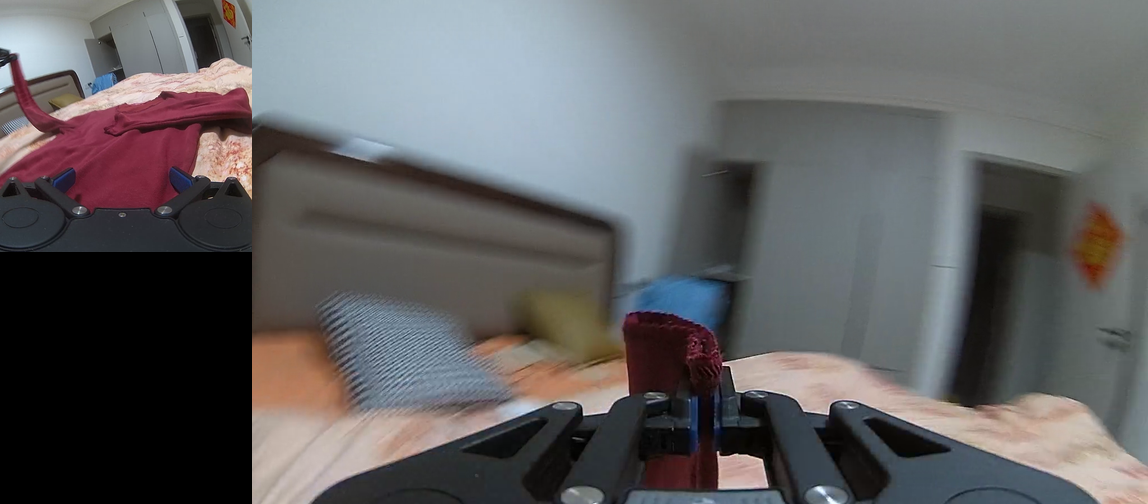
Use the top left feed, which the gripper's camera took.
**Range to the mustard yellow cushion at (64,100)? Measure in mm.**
1754 millimetres

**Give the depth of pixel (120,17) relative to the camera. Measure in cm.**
250 centimetres

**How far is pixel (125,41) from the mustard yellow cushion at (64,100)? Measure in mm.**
1899 millimetres

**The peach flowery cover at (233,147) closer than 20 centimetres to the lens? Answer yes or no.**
Yes

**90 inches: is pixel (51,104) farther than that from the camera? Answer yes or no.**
No

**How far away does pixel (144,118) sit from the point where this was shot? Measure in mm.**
329 millimetres

